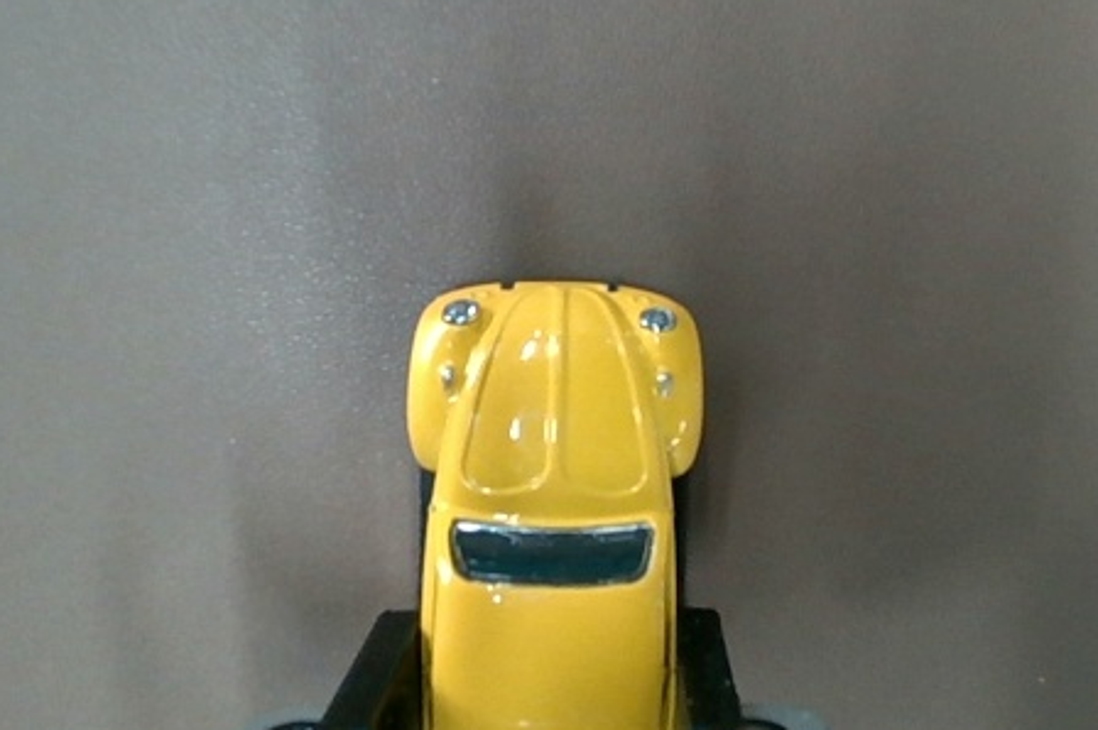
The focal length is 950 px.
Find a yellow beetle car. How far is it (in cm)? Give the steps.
Position in the image: (552, 562)
Edge pixels: (422, 580), (675, 580)
Size in pixels = 675 - 422 = 253 px
Physical size: about 3.7 cm
Distance = focal length * physical size / size in pixels = 950 * 3.7 / 253 = 13.9 cm
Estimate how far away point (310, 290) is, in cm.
16.1
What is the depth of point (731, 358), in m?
0.167
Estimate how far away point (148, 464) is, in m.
0.162
